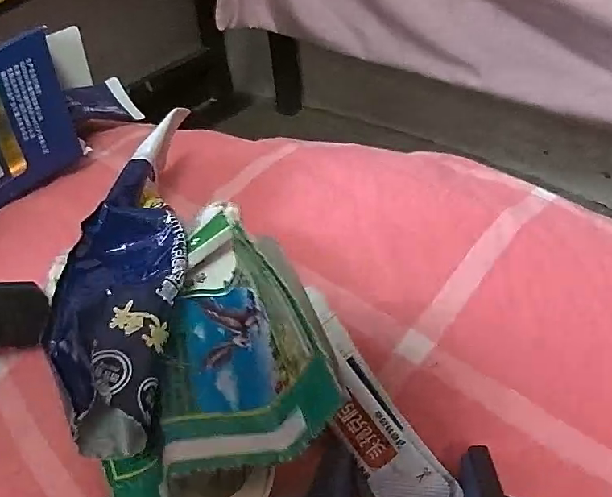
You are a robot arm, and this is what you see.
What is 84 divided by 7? 12
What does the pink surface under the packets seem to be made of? Woven fabric
Please tell me the depth of the pink checked cloth seen at [605, 360] as seen from the camera. ~12.4 cm
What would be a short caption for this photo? Crumpled packets on a pink cloth
Farther one, point [105, 378] or point [230, 184]? point [230, 184]
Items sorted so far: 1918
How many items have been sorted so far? 1918 items
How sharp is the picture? It is a bit soft and grainy, with fine details and small print hard to make out.
